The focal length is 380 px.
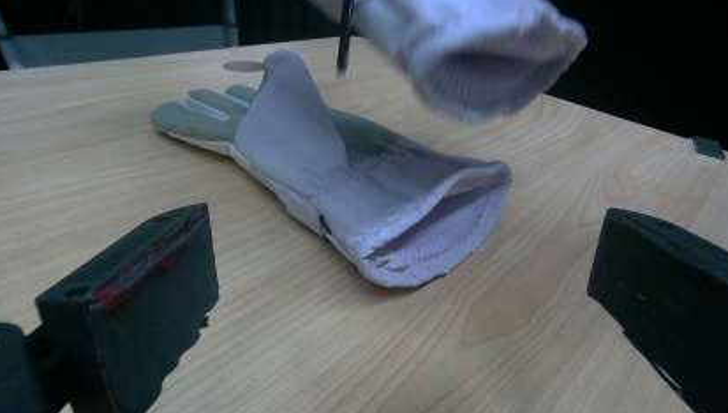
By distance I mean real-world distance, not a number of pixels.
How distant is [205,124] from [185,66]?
22.2 centimetres

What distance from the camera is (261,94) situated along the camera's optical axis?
24.2 centimetres

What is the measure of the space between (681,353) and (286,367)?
117mm

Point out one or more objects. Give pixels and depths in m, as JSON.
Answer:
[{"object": "small dark disc", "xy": [244, 67], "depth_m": 0.446}]

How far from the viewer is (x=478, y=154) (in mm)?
305

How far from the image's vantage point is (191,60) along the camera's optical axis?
45.1 cm

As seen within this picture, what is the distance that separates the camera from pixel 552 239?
0.719ft

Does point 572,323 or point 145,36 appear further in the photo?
point 145,36

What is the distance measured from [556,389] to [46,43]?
41.38 inches

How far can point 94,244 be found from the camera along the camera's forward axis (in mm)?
185

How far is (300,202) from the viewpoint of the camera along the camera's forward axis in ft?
0.664

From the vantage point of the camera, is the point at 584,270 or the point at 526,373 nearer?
the point at 526,373

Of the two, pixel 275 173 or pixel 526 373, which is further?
pixel 275 173

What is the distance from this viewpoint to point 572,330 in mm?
165

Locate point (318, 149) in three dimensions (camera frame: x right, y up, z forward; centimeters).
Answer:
(-2.6, 3.2, 21.7)

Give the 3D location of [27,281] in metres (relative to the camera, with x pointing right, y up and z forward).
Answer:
(-0.144, -0.032, 0.163)

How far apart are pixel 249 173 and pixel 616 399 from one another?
22.2 centimetres

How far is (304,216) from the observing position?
20.1cm
